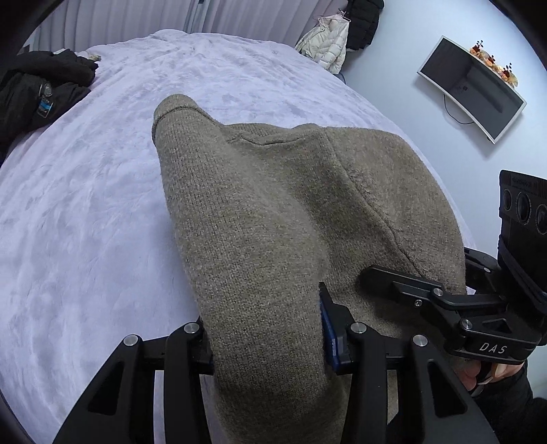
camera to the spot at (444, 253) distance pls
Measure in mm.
Around 111mm
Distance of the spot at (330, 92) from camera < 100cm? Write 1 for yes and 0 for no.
1
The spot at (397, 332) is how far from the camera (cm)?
Around 11.3cm
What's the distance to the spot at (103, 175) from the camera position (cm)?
Around 21.7cm
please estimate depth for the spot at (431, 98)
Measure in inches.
Around 36.8in
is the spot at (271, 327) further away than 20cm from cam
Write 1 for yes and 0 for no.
0
